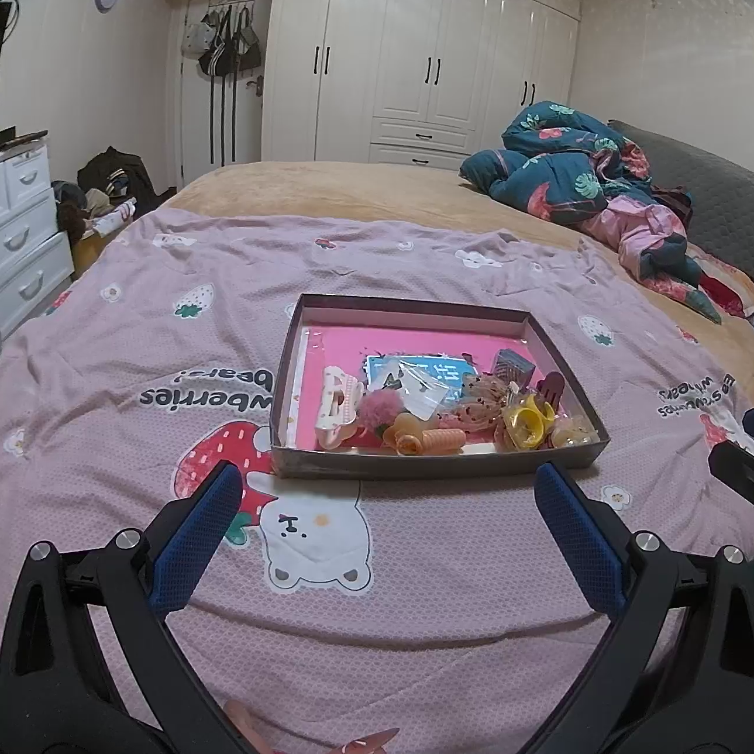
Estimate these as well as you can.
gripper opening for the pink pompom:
4.2 cm
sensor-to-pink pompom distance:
27.9 cm
